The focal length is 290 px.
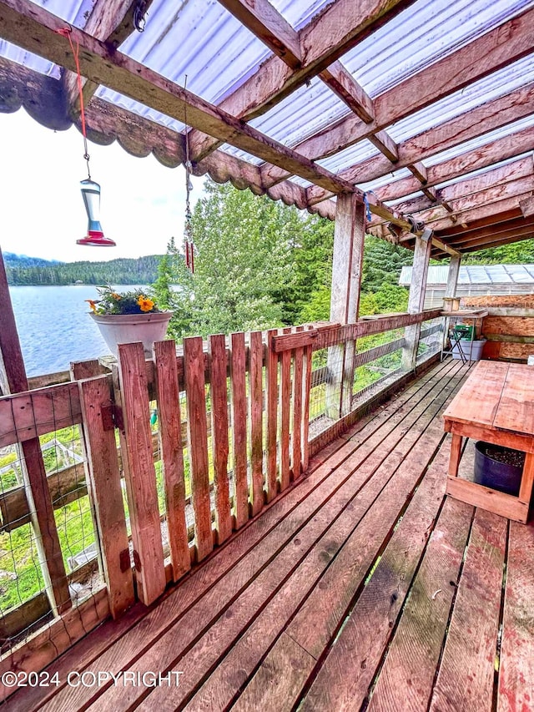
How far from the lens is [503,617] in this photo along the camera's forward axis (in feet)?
4.09

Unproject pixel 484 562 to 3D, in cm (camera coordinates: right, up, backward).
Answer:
(112, -106, -151)

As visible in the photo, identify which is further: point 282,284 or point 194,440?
point 282,284

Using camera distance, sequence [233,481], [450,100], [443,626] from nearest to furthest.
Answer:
[443,626], [233,481], [450,100]

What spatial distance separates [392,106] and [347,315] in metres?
1.57

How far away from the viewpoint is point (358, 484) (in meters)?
2.13

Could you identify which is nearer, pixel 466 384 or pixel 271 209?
pixel 466 384

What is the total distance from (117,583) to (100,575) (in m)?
0.09

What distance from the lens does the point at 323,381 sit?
2891 millimetres

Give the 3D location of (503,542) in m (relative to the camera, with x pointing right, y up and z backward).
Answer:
(1.31, -1.03, -1.64)

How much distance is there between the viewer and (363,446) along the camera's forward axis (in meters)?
2.66

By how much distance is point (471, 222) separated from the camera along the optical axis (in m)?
4.98

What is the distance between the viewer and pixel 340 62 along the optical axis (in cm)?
160

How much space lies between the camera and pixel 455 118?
2295mm

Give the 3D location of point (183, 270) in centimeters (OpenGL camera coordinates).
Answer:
(-280, 285, -984)

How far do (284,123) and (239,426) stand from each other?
2.04m

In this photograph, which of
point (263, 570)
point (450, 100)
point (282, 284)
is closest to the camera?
point (263, 570)

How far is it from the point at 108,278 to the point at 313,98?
1647 mm

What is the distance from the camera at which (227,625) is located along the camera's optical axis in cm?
121

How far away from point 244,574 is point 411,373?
165 inches

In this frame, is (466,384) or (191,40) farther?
(466,384)

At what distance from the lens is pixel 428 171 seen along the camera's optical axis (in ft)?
10.2

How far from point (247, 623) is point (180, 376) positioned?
107 cm
